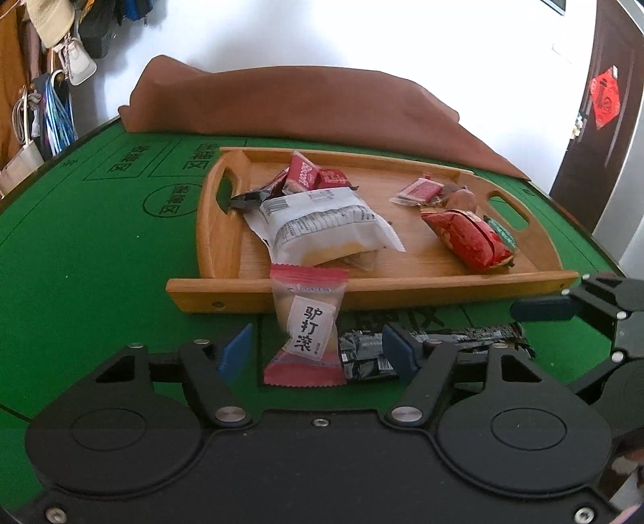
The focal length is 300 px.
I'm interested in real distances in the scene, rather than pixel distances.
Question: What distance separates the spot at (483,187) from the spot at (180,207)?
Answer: About 15.4 inches.

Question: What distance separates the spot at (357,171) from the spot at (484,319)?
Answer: About 9.9 inches.

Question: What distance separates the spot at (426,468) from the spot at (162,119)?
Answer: About 23.5 inches.

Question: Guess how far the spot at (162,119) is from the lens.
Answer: About 18.2 inches.

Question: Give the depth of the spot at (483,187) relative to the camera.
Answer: About 14.8 inches.

